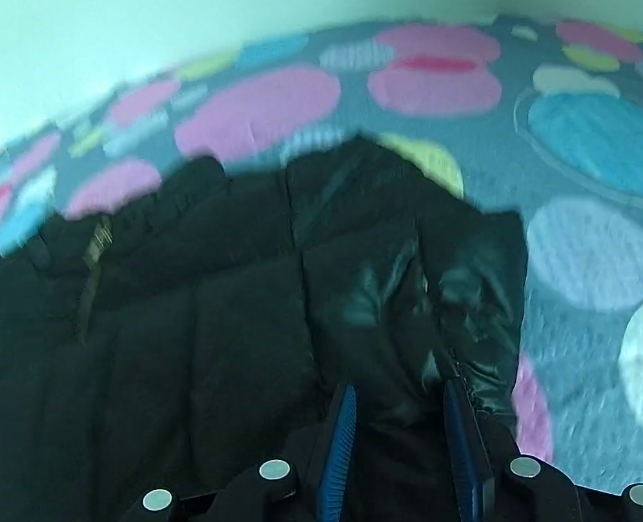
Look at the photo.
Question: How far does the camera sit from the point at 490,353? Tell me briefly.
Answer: Close to 0.113 meters.

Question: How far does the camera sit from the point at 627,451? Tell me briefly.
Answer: Close to 0.104 meters.

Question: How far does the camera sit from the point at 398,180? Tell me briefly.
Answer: Close to 0.188 meters.

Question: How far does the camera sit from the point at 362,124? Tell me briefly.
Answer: Close to 0.282 meters.

